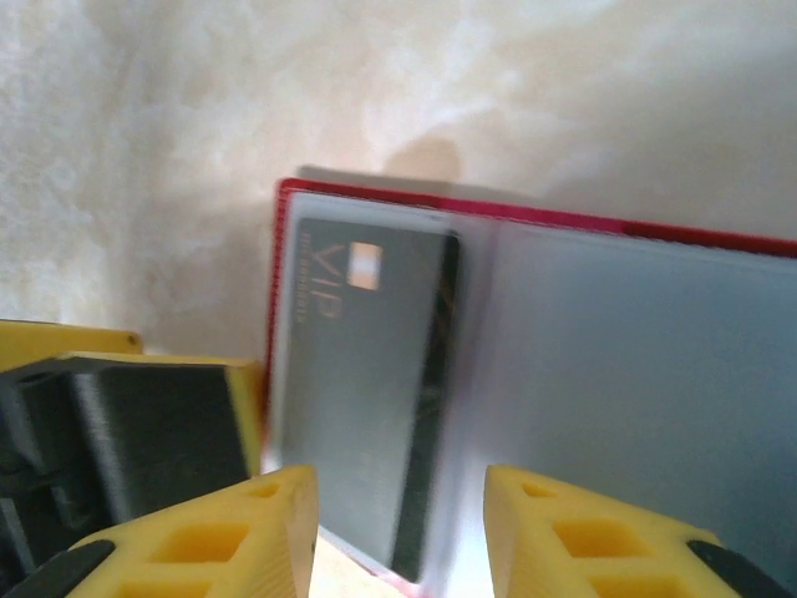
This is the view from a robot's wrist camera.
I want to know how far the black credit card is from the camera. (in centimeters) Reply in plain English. The depth is 12.2 centimeters.
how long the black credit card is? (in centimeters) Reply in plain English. 8.6 centimeters, roughly.
